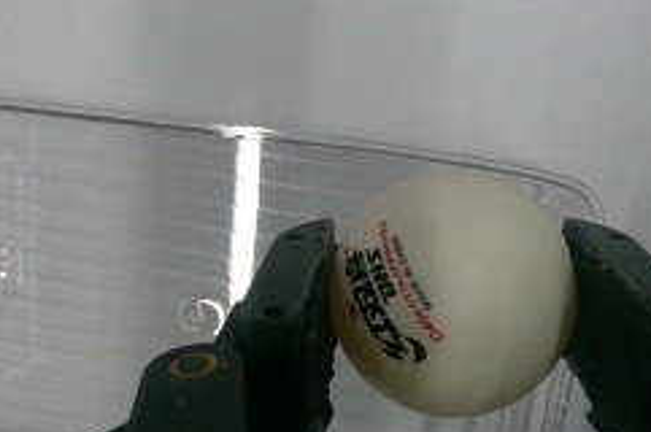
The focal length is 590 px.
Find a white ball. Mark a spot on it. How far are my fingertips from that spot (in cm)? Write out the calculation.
Where the fingertips would meet: pixel (447, 268), depth ~ 11.4 cm
White ball: pixel (455, 279), depth ~ 7.5 cm
Forward = object depth - fingertip depth = 7.5 - 11.4 = -3.9 cm
Right of the fingertips ~ -0.2 cm
Down from the fingertips ~ -0.1 cm
Distance = sqrt(forward**2 + right**2 + down**2) = sqrt((-3.9)**2 + (-0.2)**2 + (-0.1)**2) = 3.9 cm
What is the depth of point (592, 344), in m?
0.081
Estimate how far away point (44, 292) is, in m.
0.251
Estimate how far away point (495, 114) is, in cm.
21.2
